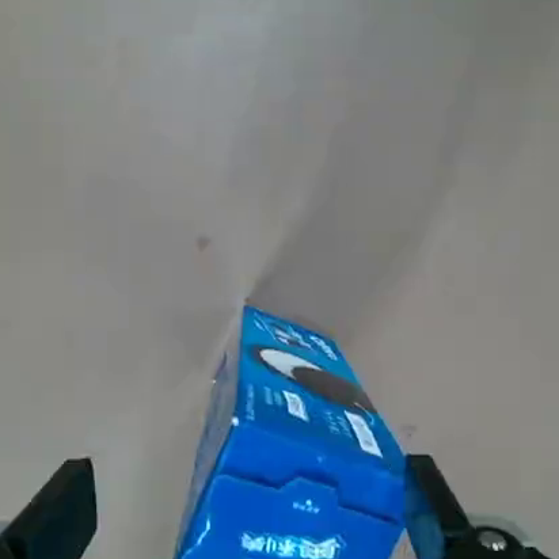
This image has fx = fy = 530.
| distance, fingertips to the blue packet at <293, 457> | 0.5 in |
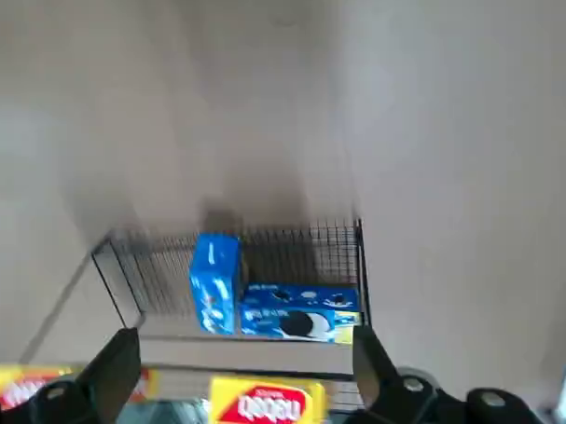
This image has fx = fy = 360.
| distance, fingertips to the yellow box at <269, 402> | 6.8 in |
